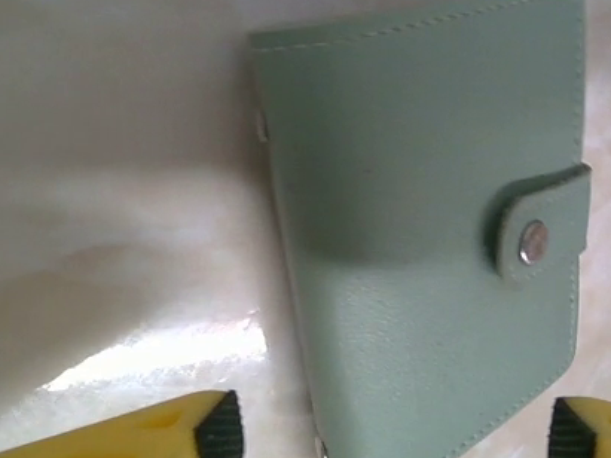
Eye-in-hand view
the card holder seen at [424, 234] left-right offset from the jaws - Right 0.5 centimetres
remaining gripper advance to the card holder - 3.0 centimetres
